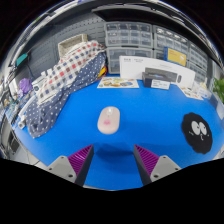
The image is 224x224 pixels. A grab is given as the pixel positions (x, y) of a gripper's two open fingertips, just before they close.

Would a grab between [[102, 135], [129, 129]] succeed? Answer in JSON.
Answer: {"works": false, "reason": "slips"}

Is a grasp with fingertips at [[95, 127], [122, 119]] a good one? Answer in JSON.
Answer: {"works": true}

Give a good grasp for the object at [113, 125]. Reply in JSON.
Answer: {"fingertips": [[96, 120], [123, 120]]}

